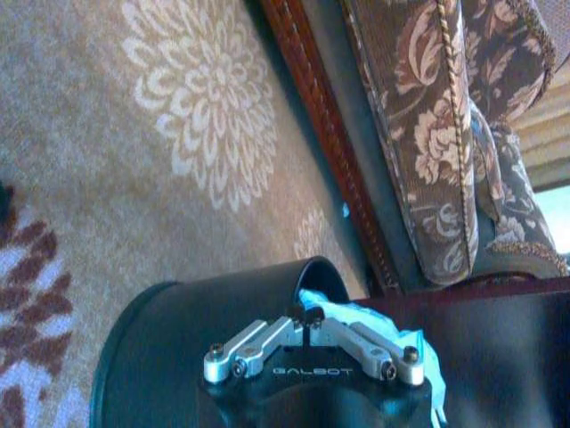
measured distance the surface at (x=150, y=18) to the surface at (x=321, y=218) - 669 mm.
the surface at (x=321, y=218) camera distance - 996 mm.
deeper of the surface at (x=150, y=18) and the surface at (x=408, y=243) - The surface at (x=408, y=243).
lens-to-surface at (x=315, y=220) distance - 950 mm.
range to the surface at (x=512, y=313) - 570 mm.
